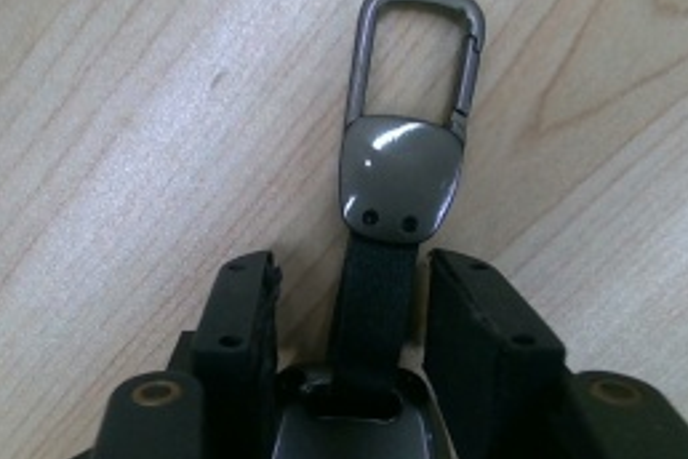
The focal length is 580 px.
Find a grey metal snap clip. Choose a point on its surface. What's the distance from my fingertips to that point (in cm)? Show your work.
Where the fingertips would meet: at (343, 305), depth ~ 11.4 cm
Grey metal snap clip: at (401, 153), depth ~ 8.5 cm
Ahead = object depth - fingertip depth = 8.5 - 11.4 = -2.9 cm
Right of the fingertips ~ 0.6 cm
Down from the fingertips ~ -2.4 cm
Straight-line distance = sqrt(ahead**2 + right**2 + down**2) = sqrt((-2.9)**2 + 0.6**2 + (-2.4)**2) = 3.8 cm
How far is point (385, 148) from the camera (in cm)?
8.5
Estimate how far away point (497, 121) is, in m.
0.104
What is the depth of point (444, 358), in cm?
8.8
